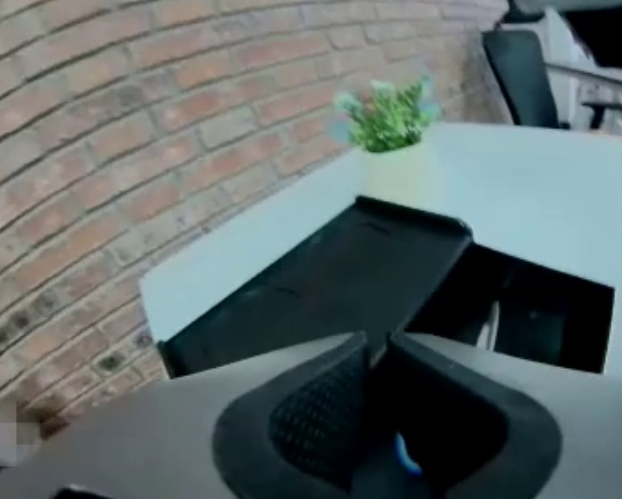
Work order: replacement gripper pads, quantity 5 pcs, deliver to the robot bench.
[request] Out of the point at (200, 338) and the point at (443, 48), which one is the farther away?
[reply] the point at (443, 48)
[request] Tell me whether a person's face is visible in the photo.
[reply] No, none is visible.
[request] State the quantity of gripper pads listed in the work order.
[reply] 5 pcs
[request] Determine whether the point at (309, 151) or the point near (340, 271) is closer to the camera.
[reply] the point near (340, 271)
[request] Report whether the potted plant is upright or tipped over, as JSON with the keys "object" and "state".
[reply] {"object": "potted plant", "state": "upright"}
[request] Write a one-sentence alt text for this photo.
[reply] A wrist-camera view of a white table beside a brick wall, with a black box-like object and a potted plant on it.
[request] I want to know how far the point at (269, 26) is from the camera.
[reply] 479 mm
